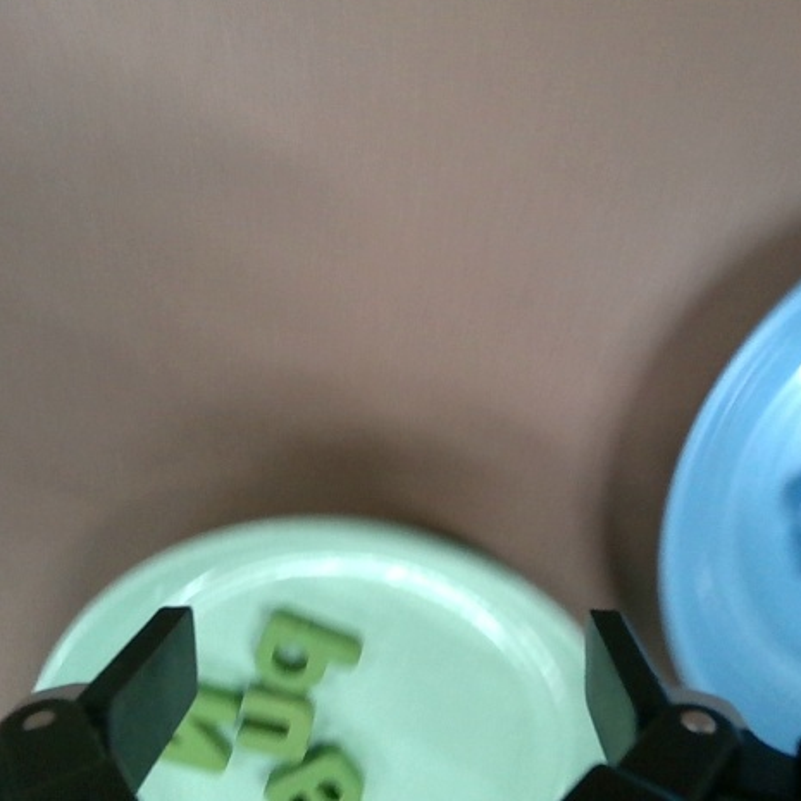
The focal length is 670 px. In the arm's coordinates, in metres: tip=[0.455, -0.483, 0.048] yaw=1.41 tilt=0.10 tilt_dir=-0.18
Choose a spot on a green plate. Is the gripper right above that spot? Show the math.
Green plate: at (447, 612)
Where the gripper would land: (399, 568)
Error right in the image ~ 0.015 m
Error up in the image ~ -0.017 m
Image right, in the arm's axes = (cos(yaw), sin(yaw)) = (cos(1.41), sin(1.41)) = (0.160, 0.987)
Image up, in the arm's axes = (-sin(yaw), cos(yaw)) = (-0.987, 0.160)
Move = error right * image right + error up * image up = 0.015 * (0.160, 0.987) + (-0.017) * (-0.987, 0.160) = (0.019, 0.012) m
New position = tip + move = (0.455, -0.483) + (0.019, 0.012) = (0.474, -0.471) m
Length of the move = sqrt(0.019**2 + 0.012**2) = 0.022 m
Lined up (within 0.02 m)? 0.022 >= 0.02, so no
